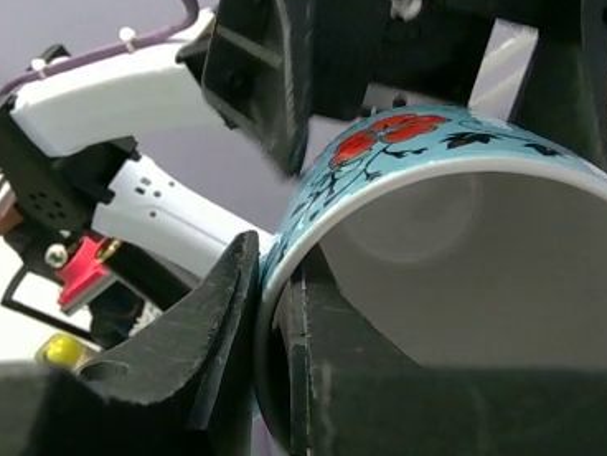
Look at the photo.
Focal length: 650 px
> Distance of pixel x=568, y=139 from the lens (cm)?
About 20.5cm from the camera.
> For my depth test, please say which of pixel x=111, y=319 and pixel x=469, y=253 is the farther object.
I think pixel x=111, y=319.
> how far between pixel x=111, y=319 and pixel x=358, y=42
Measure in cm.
roughly 146.3cm
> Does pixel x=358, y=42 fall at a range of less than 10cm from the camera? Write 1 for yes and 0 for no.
0
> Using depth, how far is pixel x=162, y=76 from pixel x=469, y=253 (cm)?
The distance is about 25.2cm.
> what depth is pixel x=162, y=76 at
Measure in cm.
38.8cm.
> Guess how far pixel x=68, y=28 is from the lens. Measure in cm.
Roughly 72.4cm.
